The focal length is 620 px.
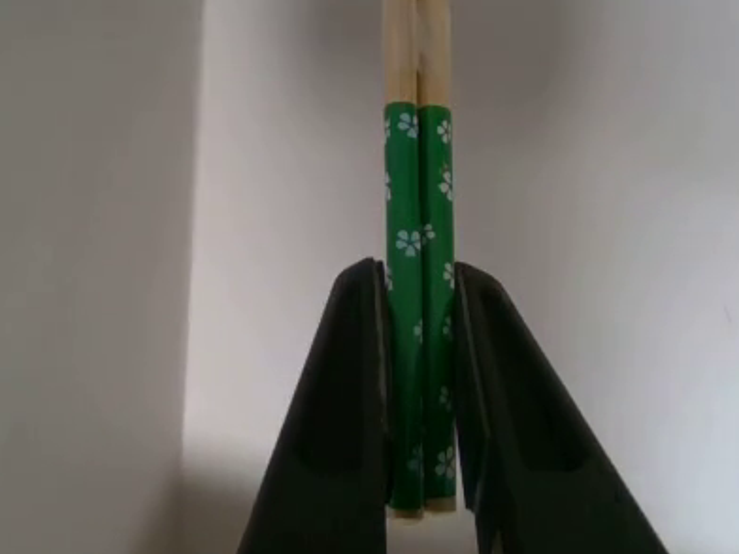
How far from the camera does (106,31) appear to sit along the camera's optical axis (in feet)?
0.59

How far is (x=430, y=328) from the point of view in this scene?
12.0 centimetres

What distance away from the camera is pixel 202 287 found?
0.26m

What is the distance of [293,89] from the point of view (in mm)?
231

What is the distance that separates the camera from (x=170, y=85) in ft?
0.71

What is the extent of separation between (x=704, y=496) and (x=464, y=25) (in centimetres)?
20.1

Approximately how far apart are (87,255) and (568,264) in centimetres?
16.6

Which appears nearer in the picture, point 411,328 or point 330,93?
point 411,328

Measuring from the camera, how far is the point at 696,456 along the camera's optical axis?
236 millimetres

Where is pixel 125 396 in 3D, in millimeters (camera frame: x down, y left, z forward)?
(44, 89, 225)

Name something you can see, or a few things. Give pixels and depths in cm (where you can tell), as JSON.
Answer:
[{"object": "drawer floor", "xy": [715, 244], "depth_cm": 22.0}, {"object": "chopsticks", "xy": [417, 74]}]

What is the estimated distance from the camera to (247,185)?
0.795 feet

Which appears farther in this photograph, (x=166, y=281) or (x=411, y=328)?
(x=166, y=281)

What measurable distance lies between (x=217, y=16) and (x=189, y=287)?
10.5 centimetres

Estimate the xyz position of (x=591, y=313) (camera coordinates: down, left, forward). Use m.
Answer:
(0.014, -0.083, 0.233)

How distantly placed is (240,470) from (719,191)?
0.742ft

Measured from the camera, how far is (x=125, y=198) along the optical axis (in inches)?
8.04
